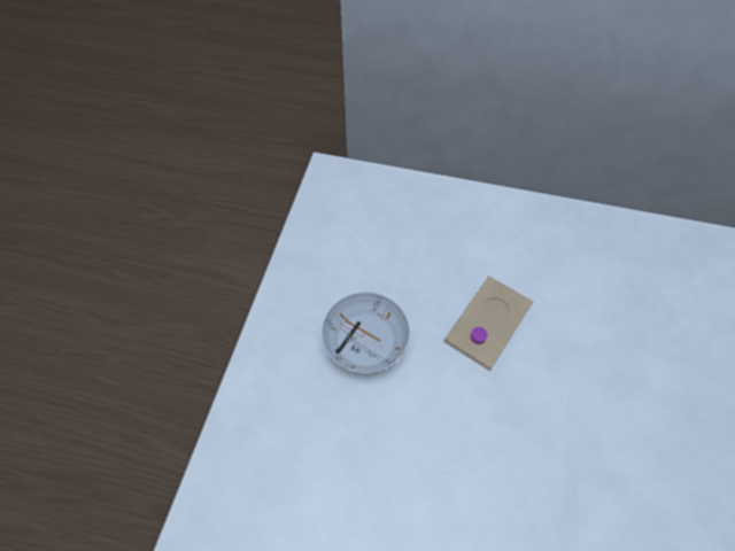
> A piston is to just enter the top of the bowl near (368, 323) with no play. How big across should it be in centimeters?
11.6 centimeters
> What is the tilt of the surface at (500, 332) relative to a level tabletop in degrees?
0°
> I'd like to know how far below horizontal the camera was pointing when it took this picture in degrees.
59°
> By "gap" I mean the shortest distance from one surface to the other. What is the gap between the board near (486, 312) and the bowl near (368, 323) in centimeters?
5.4 centimeters
